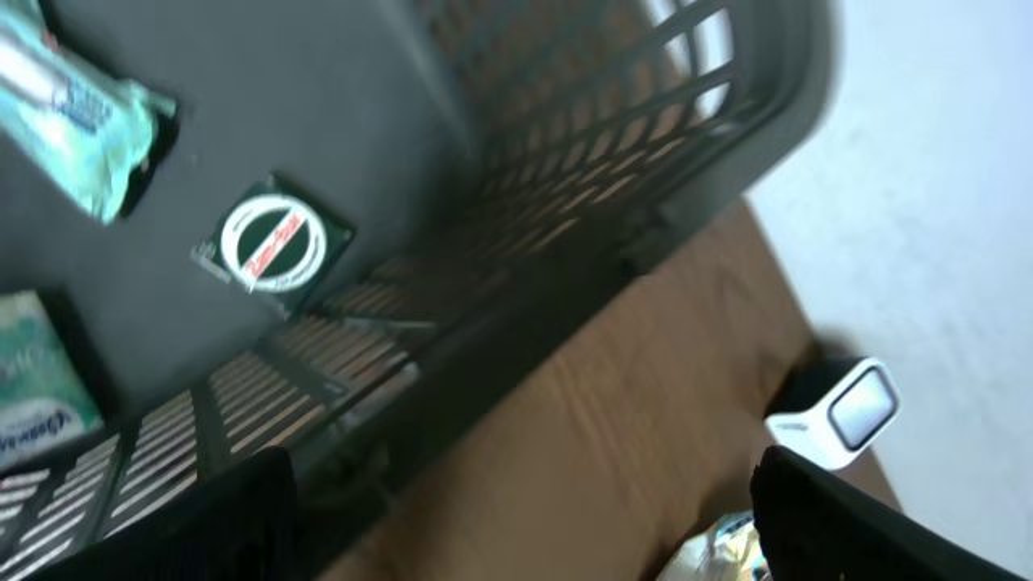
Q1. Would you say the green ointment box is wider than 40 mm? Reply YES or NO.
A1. YES

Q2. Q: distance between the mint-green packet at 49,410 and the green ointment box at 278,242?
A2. 131 mm

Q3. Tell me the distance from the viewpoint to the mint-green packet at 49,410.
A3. 244 mm

